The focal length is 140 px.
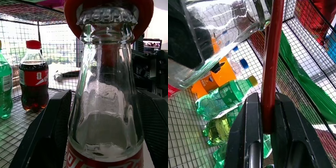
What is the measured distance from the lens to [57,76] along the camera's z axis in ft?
1.948

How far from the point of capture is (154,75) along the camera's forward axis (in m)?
0.161

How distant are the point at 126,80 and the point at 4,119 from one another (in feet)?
1.025

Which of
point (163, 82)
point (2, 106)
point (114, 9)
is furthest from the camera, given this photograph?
point (2, 106)

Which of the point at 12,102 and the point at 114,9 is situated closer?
the point at 114,9

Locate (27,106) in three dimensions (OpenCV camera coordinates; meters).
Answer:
(-0.130, 0.052, 0.324)

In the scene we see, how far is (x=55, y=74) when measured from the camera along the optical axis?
621 mm

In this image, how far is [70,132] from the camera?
0.251ft

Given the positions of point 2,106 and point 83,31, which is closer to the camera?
point 83,31

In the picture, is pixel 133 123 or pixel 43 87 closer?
pixel 133 123

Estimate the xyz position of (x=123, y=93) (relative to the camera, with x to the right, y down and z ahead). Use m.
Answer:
(0.022, 0.005, 0.074)

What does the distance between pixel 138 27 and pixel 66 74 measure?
1.858ft

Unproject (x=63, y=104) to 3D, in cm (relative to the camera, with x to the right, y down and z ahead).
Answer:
(-1.2, 1.2, 8.0)

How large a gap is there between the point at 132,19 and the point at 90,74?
0.119 ft

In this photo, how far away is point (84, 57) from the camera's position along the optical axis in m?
0.084

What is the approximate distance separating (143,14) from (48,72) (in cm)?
27.7

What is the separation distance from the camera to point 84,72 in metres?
0.083

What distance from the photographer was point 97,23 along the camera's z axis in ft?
0.230

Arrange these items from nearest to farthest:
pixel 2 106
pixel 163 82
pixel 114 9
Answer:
pixel 114 9 < pixel 163 82 < pixel 2 106

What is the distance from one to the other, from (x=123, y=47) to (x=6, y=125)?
11.61 inches

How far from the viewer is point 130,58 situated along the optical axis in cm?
8.1

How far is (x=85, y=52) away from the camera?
0.273 ft

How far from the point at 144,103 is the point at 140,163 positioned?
0.110ft
